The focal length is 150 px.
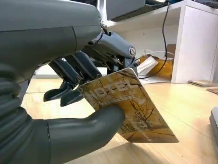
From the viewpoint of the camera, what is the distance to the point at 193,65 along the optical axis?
0.516 meters

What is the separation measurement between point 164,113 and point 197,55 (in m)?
0.371

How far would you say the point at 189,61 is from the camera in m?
0.503

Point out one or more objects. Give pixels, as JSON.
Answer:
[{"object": "yellow-brown printed card", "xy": [131, 106]}]

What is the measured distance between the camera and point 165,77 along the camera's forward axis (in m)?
0.567

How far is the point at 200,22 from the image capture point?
0.482 meters

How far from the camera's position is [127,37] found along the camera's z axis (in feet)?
3.842

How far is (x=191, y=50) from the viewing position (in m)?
0.495

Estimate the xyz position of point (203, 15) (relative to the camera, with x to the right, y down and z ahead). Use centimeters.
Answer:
(32.5, -22.7, 48.1)

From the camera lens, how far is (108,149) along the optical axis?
153mm

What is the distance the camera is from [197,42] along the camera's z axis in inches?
19.57

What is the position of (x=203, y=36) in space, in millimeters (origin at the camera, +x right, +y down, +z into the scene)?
(339, -163, 504)

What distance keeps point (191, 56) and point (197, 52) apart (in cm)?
3.2
